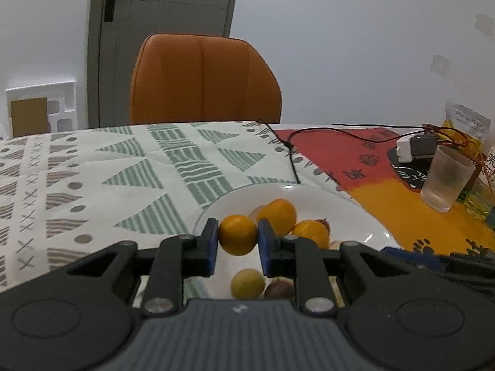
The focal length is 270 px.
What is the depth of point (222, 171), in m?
0.380
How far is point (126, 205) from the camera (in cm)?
28.6
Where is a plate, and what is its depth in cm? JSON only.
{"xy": [349, 222], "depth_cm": 28.6}
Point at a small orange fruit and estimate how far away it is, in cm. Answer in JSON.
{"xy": [237, 232], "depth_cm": 13.1}
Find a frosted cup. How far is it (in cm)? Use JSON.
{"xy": [451, 169], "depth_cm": 35.8}
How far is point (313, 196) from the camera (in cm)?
30.7
